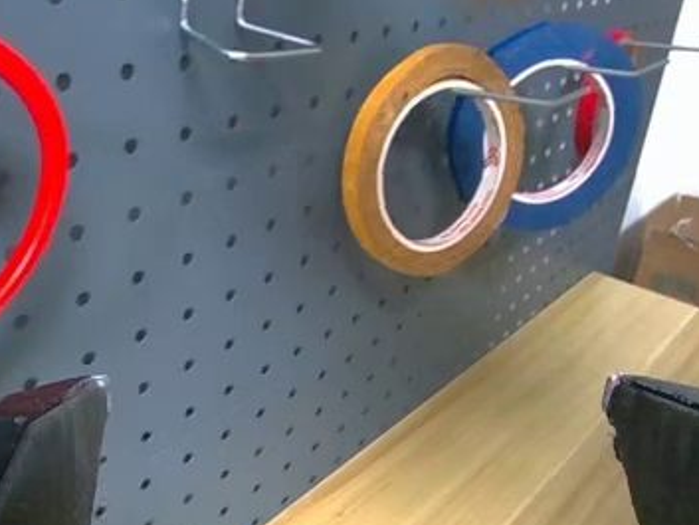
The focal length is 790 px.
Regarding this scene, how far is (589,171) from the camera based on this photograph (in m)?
0.45

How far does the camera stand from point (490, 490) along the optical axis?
448 mm

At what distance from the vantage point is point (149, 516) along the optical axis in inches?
12.96

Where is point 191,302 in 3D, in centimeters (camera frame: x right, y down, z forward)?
(-6.2, 1.6, 30.5)

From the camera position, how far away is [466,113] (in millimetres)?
394

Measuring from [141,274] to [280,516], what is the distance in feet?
0.64

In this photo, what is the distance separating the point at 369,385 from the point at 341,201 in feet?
0.43

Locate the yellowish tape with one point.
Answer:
(426,155)

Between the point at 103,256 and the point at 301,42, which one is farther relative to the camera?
the point at 301,42

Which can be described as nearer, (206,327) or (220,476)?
(206,327)

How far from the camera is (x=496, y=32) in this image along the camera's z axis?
419 millimetres

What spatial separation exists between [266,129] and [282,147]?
0.01 m

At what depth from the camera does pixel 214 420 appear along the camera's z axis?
0.34 meters

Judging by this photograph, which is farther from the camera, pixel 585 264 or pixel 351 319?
pixel 585 264

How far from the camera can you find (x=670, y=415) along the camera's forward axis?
0.09 m

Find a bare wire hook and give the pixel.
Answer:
(238, 56)

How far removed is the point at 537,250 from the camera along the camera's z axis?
0.58m

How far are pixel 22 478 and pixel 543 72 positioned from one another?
40.0 centimetres

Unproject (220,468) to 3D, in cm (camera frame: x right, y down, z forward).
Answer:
(-6.1, 9.7, 35.9)
